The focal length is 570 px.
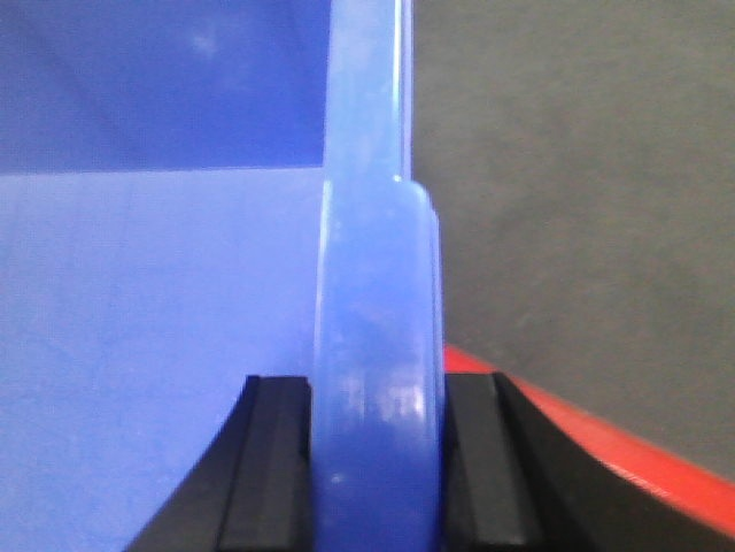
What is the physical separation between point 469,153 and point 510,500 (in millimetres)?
551

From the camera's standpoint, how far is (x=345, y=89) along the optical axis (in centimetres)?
11.5

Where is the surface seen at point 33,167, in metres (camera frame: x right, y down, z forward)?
(-0.186, -0.051, 0.320)

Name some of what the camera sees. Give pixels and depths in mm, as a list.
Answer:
- blue bin (139, 322): 279 mm
- belt (575, 207): 556 mm

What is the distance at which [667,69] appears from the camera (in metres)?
0.646

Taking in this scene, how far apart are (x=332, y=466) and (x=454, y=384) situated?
0.026 meters

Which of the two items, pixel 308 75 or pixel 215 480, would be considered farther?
pixel 308 75

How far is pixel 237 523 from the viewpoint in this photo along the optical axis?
0.238 feet

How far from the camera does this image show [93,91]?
25.6cm

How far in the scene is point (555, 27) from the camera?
0.697m

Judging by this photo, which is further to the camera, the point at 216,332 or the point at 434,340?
the point at 216,332

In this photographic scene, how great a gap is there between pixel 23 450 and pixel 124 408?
0.050 m

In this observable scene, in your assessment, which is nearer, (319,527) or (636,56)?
(319,527)

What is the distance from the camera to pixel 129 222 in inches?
12.07

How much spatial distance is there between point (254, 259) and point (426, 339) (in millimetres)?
206

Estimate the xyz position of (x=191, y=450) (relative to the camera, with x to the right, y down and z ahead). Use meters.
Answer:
(-0.082, 0.090, 0.267)

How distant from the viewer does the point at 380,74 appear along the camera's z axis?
0.377 feet

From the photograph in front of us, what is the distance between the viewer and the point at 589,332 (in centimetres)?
48.2
